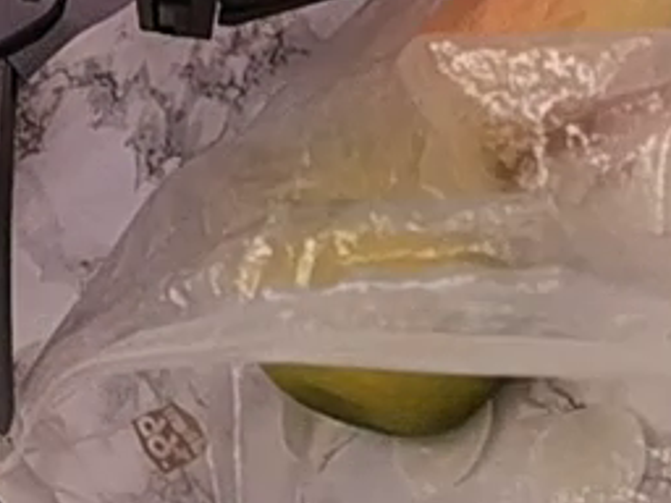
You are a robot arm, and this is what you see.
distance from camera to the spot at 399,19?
~11.0 inches.
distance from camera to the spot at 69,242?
~15.5 inches.
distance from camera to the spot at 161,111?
~17.0 inches.
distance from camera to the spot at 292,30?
~16.4 inches.
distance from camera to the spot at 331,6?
~16.3 inches.
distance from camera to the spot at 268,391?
~10.5 inches.
